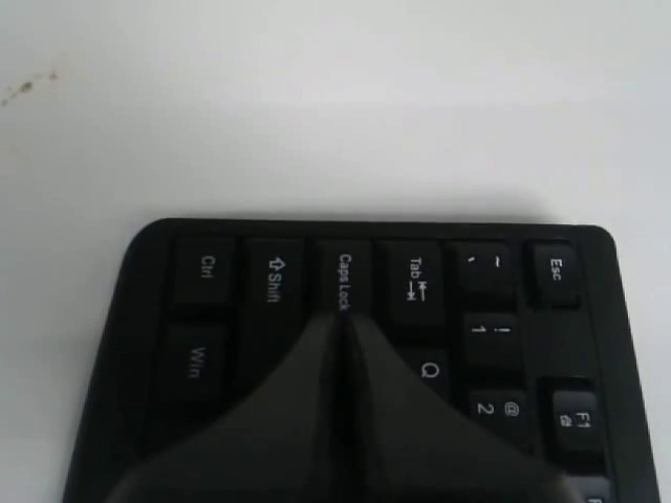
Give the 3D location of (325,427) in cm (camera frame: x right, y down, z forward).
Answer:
(-0.1, 2.6, 6.9)

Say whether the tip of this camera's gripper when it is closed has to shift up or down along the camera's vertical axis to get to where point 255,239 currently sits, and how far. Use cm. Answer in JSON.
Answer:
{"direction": "up", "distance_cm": 3.1}

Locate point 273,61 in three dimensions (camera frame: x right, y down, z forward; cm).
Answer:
(-2.2, -6.0, 18.4)

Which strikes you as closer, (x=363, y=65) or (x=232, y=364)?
(x=232, y=364)

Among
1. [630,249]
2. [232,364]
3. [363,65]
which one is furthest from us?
[363,65]

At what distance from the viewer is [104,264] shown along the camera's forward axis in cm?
15.7

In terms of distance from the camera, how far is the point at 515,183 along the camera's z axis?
171 mm

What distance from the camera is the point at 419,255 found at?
142 millimetres

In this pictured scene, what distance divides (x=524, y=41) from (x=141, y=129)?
14.0cm

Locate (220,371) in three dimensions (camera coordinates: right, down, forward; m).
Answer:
(-0.029, 0.036, 0.131)

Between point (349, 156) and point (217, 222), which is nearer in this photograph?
point (217, 222)

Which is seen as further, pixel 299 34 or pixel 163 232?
pixel 299 34

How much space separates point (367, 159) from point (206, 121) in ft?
0.184

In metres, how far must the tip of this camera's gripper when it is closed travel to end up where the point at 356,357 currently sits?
0.030

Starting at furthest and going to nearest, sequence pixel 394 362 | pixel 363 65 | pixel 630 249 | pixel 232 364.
pixel 363 65, pixel 630 249, pixel 232 364, pixel 394 362

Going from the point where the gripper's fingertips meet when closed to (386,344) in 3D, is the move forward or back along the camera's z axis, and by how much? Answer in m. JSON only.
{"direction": "back", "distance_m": 0.022}

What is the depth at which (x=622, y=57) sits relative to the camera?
7.46 inches

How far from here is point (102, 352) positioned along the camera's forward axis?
0.137m

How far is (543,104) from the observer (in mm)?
182

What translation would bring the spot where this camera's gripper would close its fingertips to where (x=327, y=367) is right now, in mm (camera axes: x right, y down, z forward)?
(-3, -10, -31)

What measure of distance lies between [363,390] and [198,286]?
2.82 inches

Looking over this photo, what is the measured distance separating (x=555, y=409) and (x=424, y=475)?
8.9 centimetres

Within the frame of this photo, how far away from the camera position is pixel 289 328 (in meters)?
0.134

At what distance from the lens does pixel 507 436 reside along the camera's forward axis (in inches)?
4.95

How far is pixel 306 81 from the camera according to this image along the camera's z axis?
18.2cm

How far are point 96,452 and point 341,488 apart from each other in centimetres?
6.1

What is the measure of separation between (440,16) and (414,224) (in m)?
0.091
